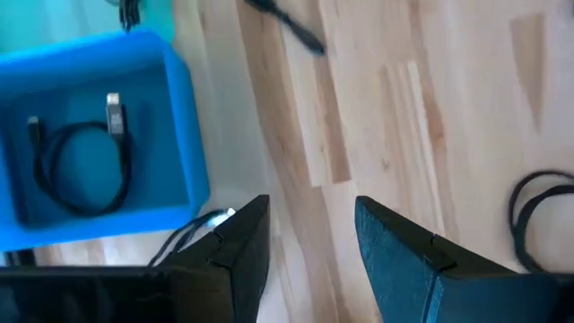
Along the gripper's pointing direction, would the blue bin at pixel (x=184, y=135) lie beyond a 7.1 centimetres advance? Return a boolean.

True

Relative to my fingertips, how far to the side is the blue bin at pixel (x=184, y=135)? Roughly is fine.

11 centimetres left

